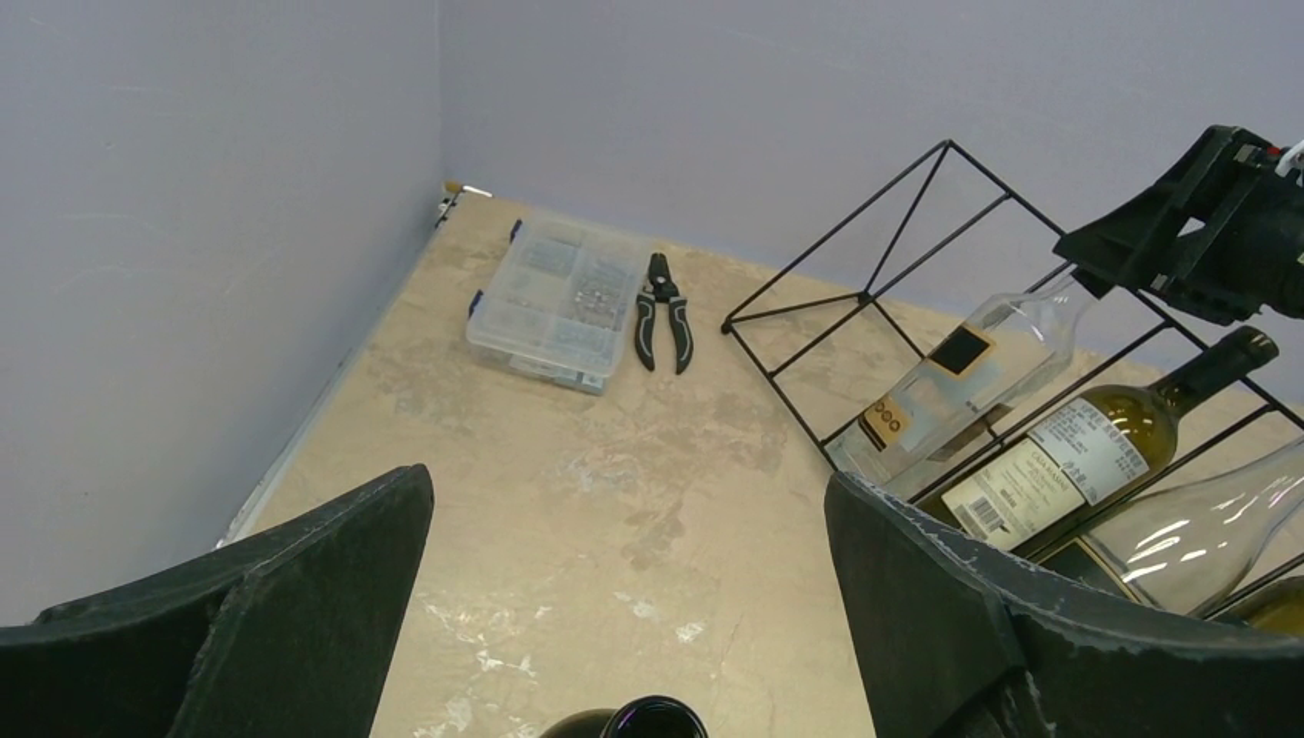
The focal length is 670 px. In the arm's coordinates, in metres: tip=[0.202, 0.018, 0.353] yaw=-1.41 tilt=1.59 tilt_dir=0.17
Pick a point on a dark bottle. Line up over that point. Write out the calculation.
Dark bottle: pixel (1089, 454)
Spot straight below the gripper: below the image
Gap right in the image ≈ 0.351 m
Gap up in the image ≈ 0.191 m
Image right, in the arm's axes = (cos(yaw), sin(yaw)) = (cos(-1.41), sin(-1.41)) = (0.160, -0.987)
Image up, in the arm's axes = (-sin(yaw), cos(yaw)) = (0.987, 0.160)
Move = gap right · image right + gap up · image up = 0.351 · (0.160, -0.987) + 0.191 · (0.987, 0.160) = (0.245, -0.316) m
New position = tip + move = (0.202, 0.018) + (0.245, -0.316) = (0.447, -0.298) m
Distance to move = √(0.245² + (-0.316)²) = 0.400 m
Already lined up (within 0.02 m)? 0.400 ≥ 0.02, so no
